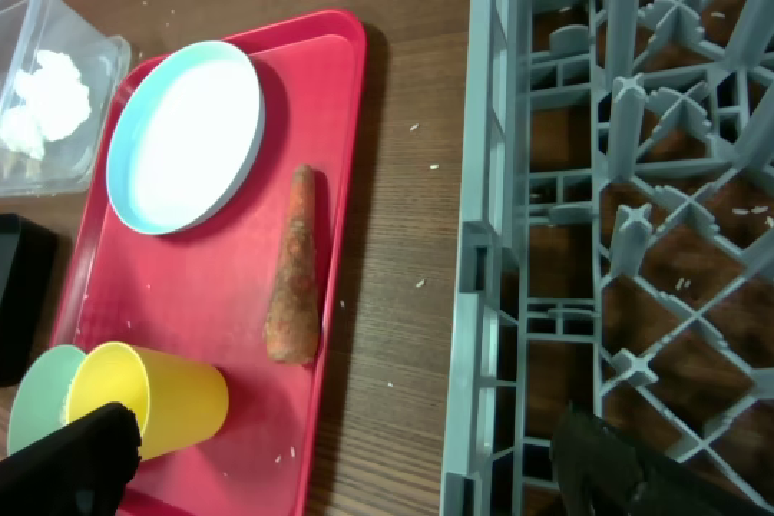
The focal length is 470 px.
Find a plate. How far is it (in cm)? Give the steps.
Location: (185, 142)
Endpoints: (136, 230), (237, 48)
Size in the image = sqrt((237 - 136)^2 + (230 - 48)^2) = 208 px
True size ≈ 18.4 cm
Depth = focal length * true size / size in the image = 470 * 18.4 / 208 = 41.6 cm
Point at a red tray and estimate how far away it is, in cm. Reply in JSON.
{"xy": [164, 293], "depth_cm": 40.0}
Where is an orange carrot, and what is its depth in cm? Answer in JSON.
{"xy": [291, 324], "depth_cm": 29.2}
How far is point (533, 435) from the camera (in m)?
0.242
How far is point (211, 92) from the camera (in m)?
0.430
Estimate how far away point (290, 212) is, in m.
0.332
